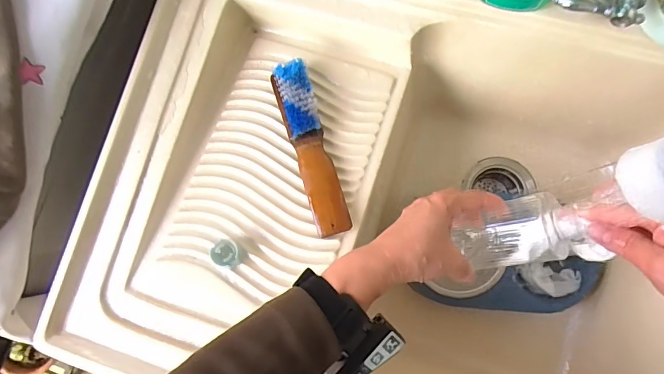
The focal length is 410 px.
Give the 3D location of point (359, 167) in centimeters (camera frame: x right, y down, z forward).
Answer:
(3.2, -2.2, 47.1)

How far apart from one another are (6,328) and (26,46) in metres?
0.304

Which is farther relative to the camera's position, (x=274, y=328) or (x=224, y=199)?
(x=224, y=199)

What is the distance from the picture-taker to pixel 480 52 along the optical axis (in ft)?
1.581

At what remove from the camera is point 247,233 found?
45.6 centimetres

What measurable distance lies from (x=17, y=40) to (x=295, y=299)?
0.355 metres

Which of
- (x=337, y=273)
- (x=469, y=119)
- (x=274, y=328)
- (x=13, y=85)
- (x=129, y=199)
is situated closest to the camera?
(x=274, y=328)

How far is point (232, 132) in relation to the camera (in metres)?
0.486

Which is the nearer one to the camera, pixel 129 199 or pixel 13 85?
pixel 13 85

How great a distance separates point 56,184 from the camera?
0.475 m

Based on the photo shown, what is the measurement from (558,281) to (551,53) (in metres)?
0.299

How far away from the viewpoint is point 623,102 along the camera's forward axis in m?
0.497

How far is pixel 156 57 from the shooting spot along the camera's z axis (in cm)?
46.2

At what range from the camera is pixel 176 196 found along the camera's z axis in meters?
0.480

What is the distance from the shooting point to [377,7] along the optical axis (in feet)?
1.468

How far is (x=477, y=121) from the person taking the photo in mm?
615

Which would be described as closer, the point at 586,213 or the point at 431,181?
the point at 586,213

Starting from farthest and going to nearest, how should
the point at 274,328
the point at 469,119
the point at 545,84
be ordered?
1. the point at 469,119
2. the point at 545,84
3. the point at 274,328

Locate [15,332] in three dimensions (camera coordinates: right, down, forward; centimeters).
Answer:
(-35.9, 16.4, 46.7)

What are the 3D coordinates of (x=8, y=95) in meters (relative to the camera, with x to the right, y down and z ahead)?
(-0.304, -0.086, 0.388)

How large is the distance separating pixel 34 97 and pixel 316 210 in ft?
0.986

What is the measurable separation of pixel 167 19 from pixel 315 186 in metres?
0.251

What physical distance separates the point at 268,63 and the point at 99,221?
26.3cm
